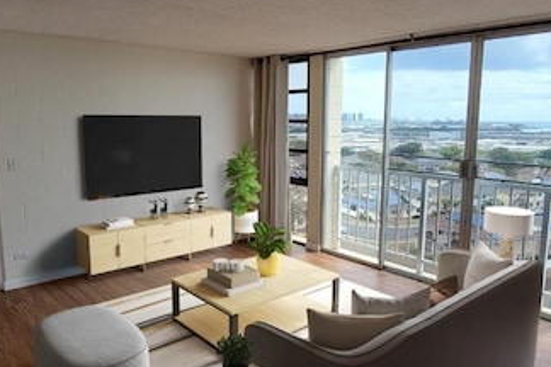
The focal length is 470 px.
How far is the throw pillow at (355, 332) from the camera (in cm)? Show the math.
Edge pixels: (306, 315), (405, 319)
True size ≈ 39.9 cm
Apparent size = sqrt((405 - 306)^2 + (319 - 315)^2) = 99 px
Depth = focal length * true size / apparent size = 470 * 39.9 / 99 = 189.4 cm
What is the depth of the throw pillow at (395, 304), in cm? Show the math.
Edge pixels: (351, 305), (430, 302)
True size ≈ 37.0 cm
Apparent size = sqrt((430 - 351)^2 + (305 - 302)^2) = 79 px
Depth = focal length * true size / apparent size = 470 * 37.0 / 79 = 220.1 cm
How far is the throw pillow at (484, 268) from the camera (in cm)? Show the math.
Edge pixels: (462, 287), (512, 261)
True size ≈ 31.9 cm
Apparent size = sqrt((512 - 462)^2 + (287 - 261)^2) = 56 px
Depth = focal length * true size / apparent size = 470 * 31.9 / 56 = 267.7 cm
